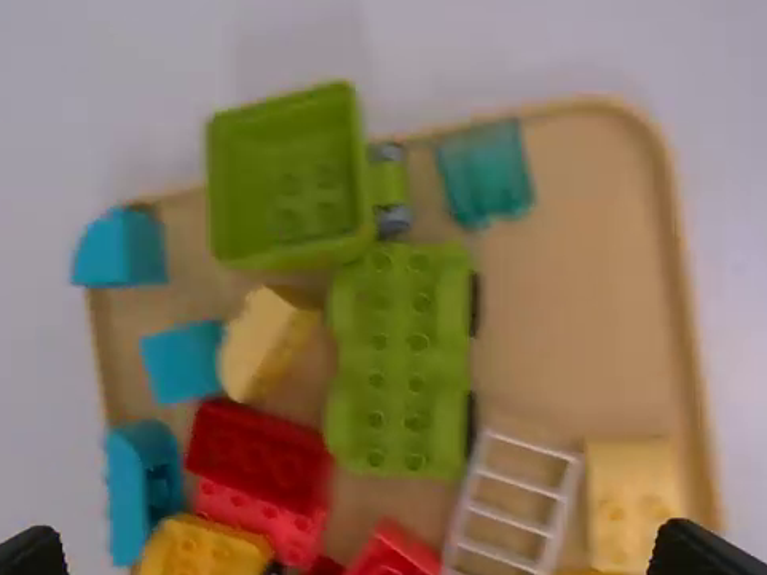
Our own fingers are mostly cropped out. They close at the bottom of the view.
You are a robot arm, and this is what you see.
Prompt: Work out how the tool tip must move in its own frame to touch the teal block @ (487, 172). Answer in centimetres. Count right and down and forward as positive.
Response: [5.1, -2.1, 17.9]

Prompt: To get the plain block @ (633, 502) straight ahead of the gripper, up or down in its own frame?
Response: down

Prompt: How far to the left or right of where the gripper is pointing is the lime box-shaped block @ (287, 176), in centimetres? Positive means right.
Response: -2.9

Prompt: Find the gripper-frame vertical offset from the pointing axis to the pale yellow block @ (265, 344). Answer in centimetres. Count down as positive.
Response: 4.6

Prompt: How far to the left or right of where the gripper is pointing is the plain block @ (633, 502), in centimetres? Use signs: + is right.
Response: 10.3

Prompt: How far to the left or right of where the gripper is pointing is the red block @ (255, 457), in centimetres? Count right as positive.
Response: -4.4

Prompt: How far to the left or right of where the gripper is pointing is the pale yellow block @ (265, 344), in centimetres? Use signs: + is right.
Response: -3.8

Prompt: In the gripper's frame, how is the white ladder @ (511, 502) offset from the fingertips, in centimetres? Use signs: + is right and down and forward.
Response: [6.4, 10.5, 13.1]

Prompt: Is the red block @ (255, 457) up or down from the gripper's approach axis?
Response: down

